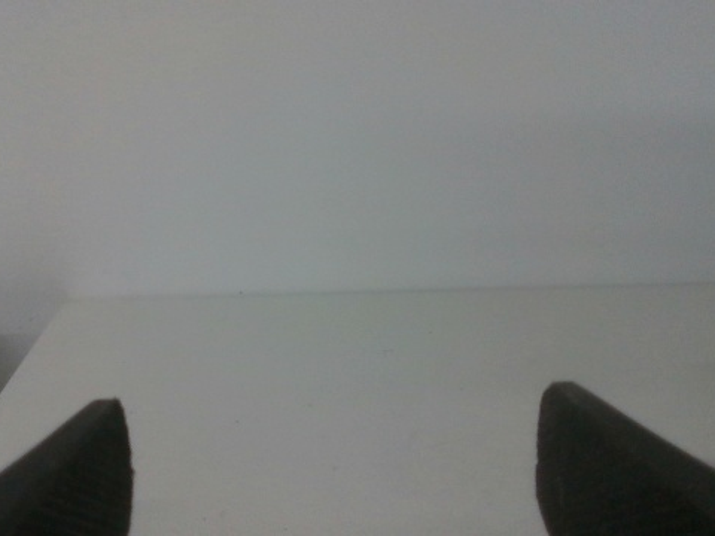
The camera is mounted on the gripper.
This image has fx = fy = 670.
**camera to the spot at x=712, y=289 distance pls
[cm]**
67.7 centimetres.

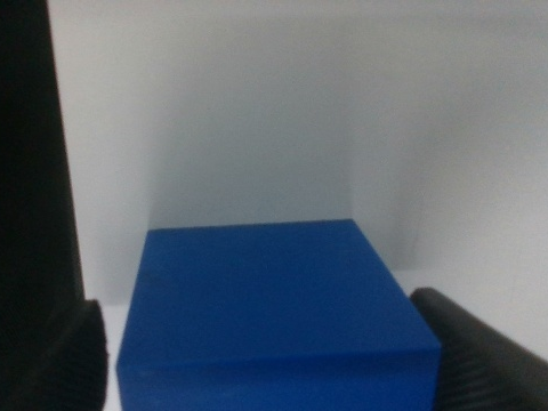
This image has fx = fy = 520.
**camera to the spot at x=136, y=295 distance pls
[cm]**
10.5 centimetres.

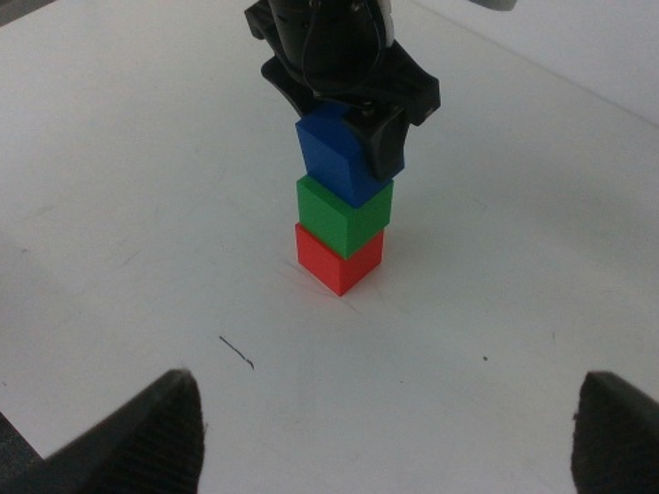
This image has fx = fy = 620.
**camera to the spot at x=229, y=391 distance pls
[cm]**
46.1 centimetres.

